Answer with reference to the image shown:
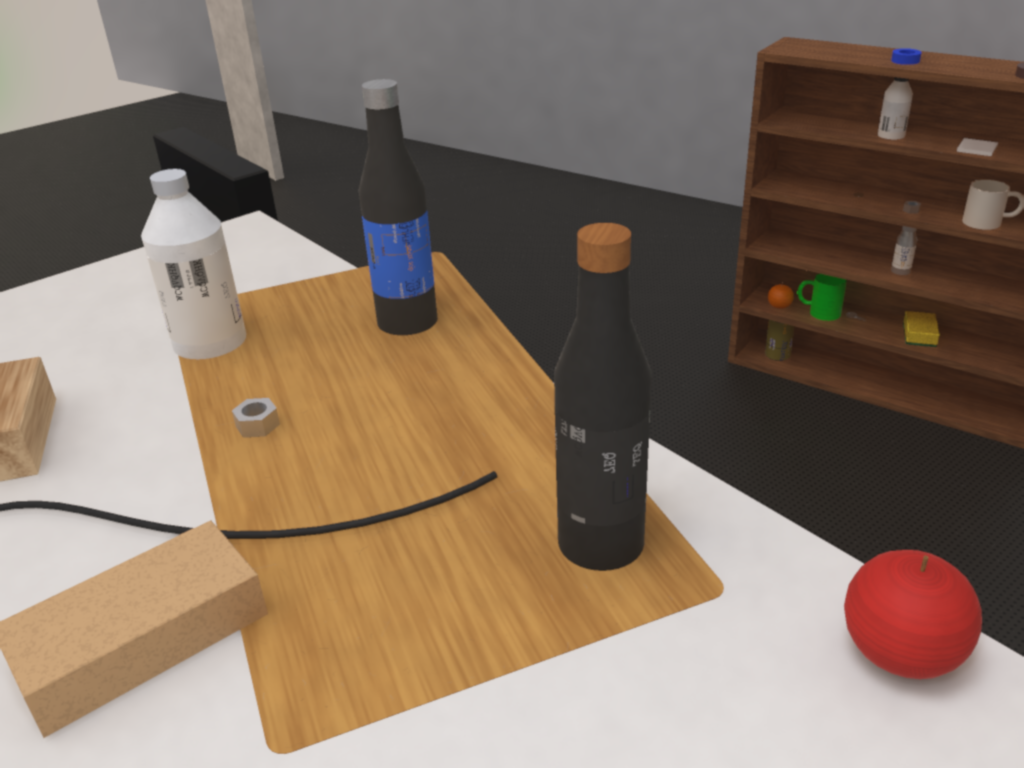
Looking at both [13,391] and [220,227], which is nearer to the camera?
[13,391]

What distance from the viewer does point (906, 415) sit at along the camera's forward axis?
2.297 metres

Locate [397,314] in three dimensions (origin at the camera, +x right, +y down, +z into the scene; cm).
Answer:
(-10.9, -6.6, 89.5)

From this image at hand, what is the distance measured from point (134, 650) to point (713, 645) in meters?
0.345

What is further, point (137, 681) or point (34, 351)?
point (34, 351)

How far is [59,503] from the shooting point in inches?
27.83

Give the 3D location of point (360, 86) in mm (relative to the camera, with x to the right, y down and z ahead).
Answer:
(-678, -1330, 4218)

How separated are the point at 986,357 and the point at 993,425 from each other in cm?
16.9

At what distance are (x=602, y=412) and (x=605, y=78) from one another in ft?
10.335

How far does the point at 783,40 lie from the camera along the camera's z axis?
7.122 ft

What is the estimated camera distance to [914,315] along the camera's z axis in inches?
89.85

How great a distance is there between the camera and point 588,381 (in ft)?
1.822

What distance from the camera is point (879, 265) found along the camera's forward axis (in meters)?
2.242

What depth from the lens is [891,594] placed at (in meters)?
0.522

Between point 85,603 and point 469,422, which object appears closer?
point 85,603

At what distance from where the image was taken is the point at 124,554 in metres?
0.666

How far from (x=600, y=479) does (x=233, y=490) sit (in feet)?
0.982
